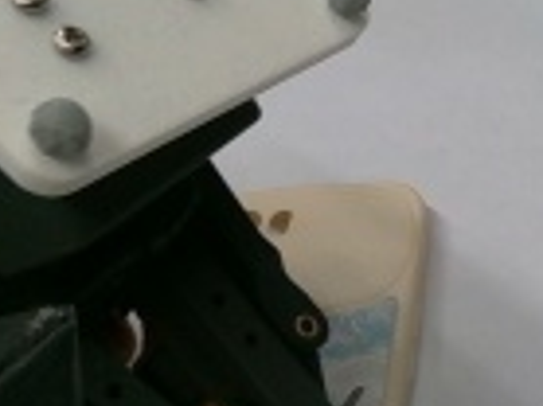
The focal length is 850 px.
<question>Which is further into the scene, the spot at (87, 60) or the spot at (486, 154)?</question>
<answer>The spot at (486, 154)</answer>
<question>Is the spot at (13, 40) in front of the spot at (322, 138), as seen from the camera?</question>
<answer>Yep</answer>
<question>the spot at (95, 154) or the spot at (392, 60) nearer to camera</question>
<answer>The spot at (95, 154)</answer>
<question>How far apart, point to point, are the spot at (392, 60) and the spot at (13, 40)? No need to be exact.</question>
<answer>Roughly 254 mm</answer>
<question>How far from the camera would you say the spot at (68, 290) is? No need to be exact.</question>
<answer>Roughly 152 mm</answer>
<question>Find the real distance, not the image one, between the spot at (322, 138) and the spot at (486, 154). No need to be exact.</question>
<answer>Roughly 65 mm</answer>
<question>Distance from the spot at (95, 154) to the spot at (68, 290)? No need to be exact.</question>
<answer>Roughly 51 mm</answer>
